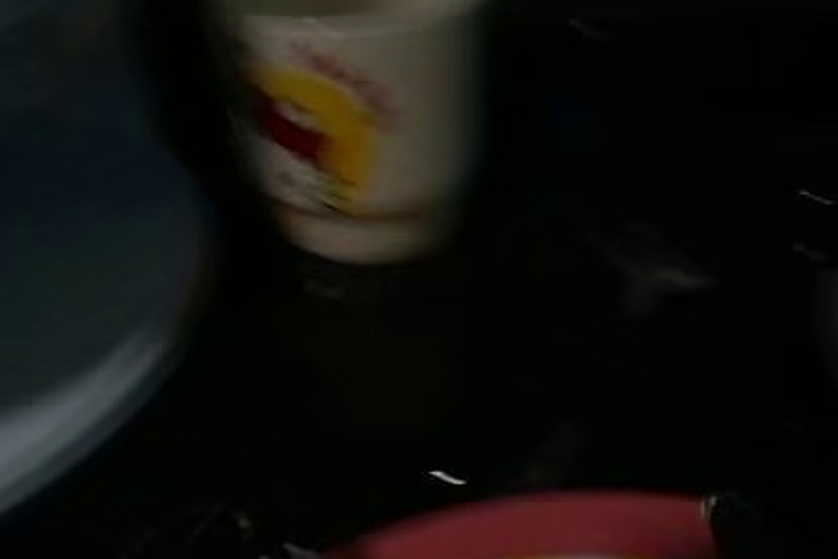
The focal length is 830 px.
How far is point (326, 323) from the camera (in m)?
0.23
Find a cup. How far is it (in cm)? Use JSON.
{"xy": [355, 98], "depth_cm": 22.7}
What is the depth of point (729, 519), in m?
0.10
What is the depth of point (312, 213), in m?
0.26
